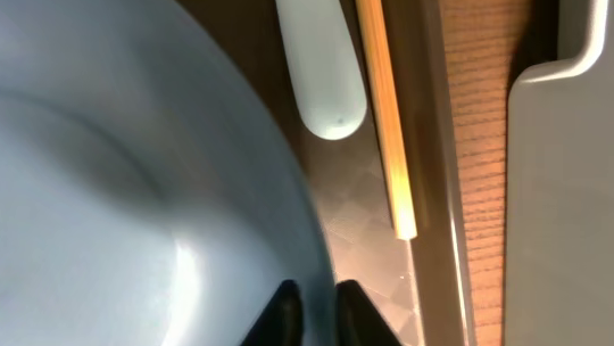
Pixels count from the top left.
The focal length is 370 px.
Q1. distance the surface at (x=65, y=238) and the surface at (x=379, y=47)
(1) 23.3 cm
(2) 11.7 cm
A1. (2) 11.7 cm

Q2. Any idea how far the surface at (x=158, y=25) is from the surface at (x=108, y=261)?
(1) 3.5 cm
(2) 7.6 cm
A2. (2) 7.6 cm

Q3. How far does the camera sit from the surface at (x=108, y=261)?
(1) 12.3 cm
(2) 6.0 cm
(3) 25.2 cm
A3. (1) 12.3 cm

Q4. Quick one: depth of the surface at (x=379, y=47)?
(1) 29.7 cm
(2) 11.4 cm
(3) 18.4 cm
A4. (2) 11.4 cm

